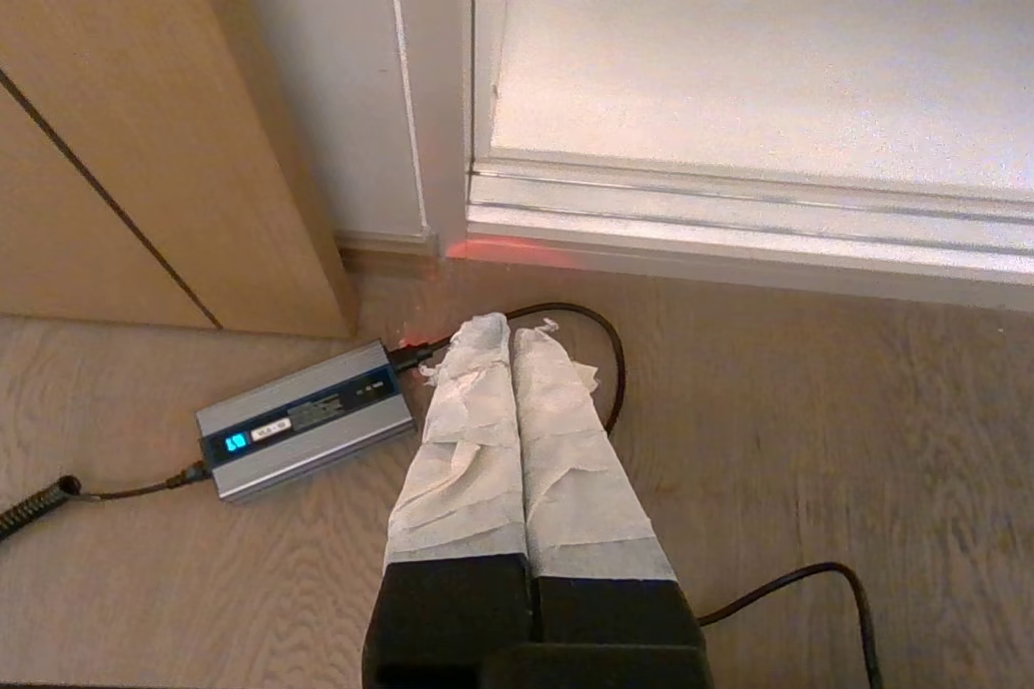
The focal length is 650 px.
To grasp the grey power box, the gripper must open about 10.6 centimetres.
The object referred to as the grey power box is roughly 22.0 centimetres long.
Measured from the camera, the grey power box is 71.1 centimetres away.
